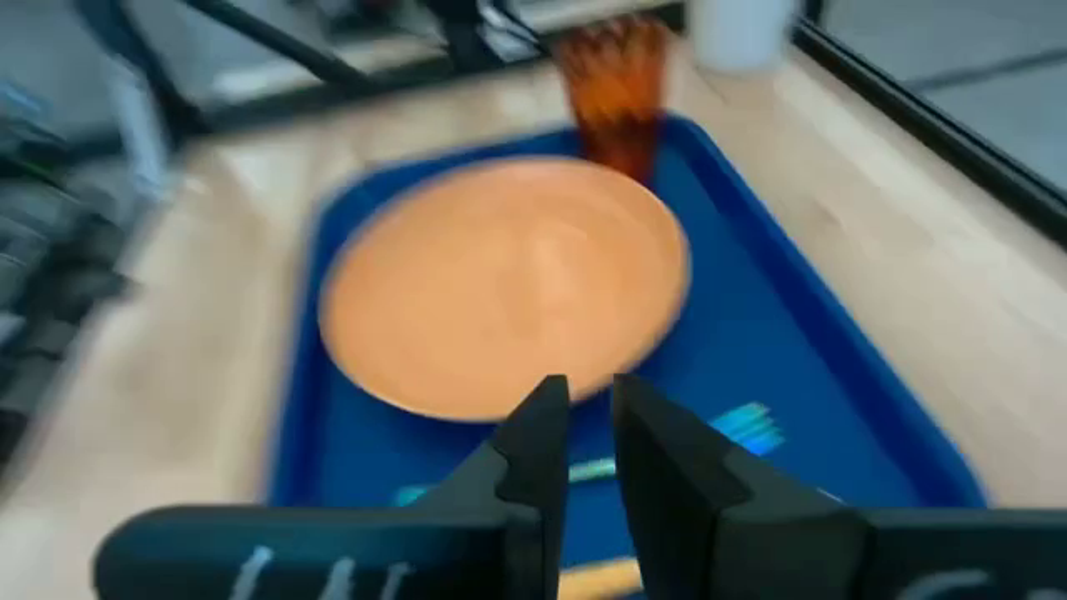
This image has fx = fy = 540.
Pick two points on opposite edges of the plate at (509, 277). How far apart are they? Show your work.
Actual span ≈ 23.5 cm
Edges: (323, 333), (685, 242)
Span in the image = √((685 − 323)² + (333 − 242)²) = 373 px
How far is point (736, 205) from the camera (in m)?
0.403
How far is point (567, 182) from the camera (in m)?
0.425
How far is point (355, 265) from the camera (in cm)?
37.1
